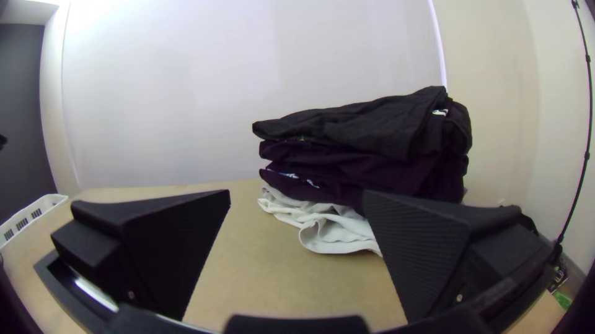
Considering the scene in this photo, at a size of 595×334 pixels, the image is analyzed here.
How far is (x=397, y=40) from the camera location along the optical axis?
0.610 m

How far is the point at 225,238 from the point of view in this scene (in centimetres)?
31.3

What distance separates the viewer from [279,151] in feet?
1.120

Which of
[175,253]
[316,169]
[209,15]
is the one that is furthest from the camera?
[209,15]

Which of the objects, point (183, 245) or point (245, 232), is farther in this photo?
point (245, 232)

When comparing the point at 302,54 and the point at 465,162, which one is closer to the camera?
the point at 465,162

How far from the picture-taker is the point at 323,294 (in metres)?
0.190

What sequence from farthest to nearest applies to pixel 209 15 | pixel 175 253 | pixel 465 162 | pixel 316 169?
1. pixel 209 15
2. pixel 316 169
3. pixel 465 162
4. pixel 175 253

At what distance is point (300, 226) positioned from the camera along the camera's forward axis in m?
0.322

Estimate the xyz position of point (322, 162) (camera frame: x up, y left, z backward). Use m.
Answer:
(-0.027, -0.032, -0.278)

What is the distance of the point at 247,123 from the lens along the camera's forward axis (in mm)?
667

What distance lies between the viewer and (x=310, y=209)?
31.7cm

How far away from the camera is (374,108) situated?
294 millimetres

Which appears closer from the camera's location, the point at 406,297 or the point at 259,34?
the point at 406,297

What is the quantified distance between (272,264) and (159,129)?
665 mm

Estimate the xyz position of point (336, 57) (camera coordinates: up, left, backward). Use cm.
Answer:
(26.4, -12.0, -62.6)

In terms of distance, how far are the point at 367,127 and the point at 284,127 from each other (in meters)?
0.154

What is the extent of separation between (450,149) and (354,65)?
509 mm

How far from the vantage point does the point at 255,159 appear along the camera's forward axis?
2.266ft

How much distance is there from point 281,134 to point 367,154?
0.159 m

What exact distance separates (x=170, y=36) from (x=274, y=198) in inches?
26.17

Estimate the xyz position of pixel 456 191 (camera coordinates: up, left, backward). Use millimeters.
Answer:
(-61, -194, -203)

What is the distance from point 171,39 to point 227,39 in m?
0.220
